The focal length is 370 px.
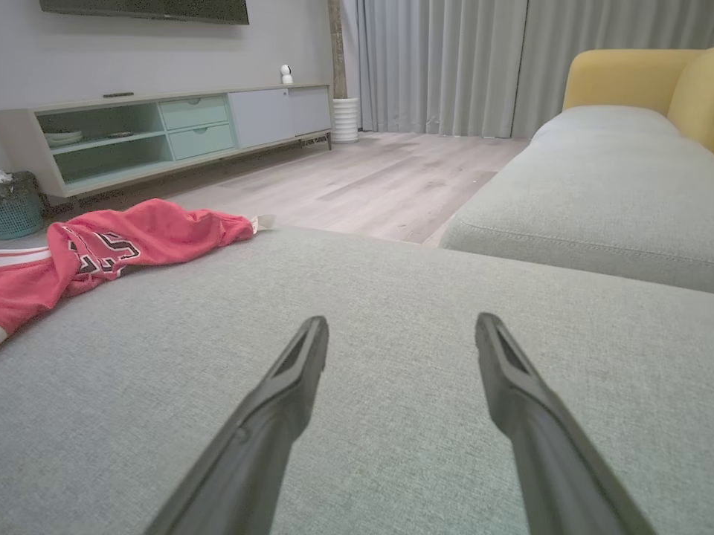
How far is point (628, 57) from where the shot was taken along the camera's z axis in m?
2.12

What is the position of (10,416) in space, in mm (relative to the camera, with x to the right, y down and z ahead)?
(-226, 97, 246)

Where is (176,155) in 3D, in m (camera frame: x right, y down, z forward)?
(-0.968, -0.600, 2.131)

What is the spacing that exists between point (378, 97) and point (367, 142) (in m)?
0.81

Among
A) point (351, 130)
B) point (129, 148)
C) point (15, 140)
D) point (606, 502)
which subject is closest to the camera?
point (606, 502)

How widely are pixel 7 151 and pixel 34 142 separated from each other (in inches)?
12.35

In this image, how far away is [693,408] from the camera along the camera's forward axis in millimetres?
177

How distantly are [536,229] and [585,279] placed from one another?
0.775 ft

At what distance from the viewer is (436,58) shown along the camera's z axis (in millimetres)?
3541

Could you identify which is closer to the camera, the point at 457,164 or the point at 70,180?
the point at 70,180

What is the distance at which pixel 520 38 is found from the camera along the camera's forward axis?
310.7 centimetres

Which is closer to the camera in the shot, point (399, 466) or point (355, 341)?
point (399, 466)

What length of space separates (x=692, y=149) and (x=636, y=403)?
1143 millimetres

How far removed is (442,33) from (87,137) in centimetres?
299.1

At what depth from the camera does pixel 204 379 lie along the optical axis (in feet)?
0.81

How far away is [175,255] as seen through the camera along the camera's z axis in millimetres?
423

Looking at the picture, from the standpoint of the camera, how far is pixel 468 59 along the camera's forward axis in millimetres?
3384

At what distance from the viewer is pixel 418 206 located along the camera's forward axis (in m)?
1.75

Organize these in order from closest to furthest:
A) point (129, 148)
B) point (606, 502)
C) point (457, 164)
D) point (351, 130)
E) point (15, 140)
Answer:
1. point (606, 502)
2. point (15, 140)
3. point (129, 148)
4. point (457, 164)
5. point (351, 130)

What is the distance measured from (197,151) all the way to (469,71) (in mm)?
2557

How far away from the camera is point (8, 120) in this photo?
1.67 meters

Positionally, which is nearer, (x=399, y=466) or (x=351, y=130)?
(x=399, y=466)

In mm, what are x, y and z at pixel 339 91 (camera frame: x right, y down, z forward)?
(-148, -1582, 3462)
